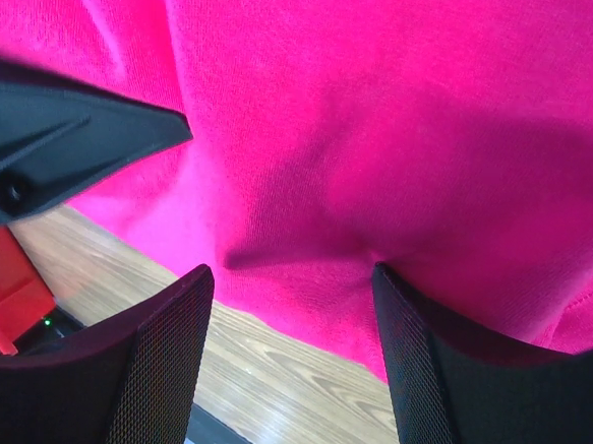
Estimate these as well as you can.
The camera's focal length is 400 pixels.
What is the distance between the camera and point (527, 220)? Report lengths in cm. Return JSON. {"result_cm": 10.4}
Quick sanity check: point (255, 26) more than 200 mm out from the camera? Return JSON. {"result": false}
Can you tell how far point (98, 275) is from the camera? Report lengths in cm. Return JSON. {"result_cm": 36.9}
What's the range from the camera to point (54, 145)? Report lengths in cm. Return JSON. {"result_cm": 14.7}
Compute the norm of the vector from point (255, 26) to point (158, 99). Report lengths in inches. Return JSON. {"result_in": 2.0}
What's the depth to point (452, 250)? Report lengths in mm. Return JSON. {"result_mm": 119}
